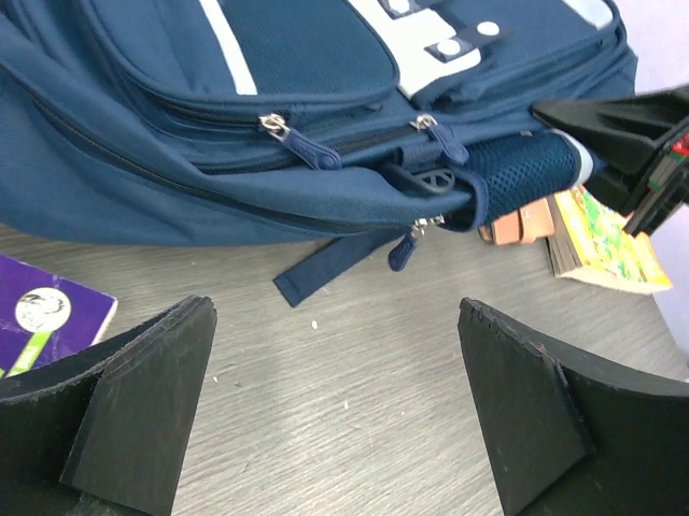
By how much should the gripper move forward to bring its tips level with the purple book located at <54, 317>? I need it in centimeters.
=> 3.4 cm
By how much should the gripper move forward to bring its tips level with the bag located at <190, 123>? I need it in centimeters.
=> 8.8 cm
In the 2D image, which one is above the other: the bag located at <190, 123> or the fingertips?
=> the bag located at <190, 123>
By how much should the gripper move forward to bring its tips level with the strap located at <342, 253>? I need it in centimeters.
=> 14.3 cm
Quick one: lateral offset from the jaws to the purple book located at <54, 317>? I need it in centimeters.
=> left by 14.5 cm
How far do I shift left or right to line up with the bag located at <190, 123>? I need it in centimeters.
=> left by 6.6 cm
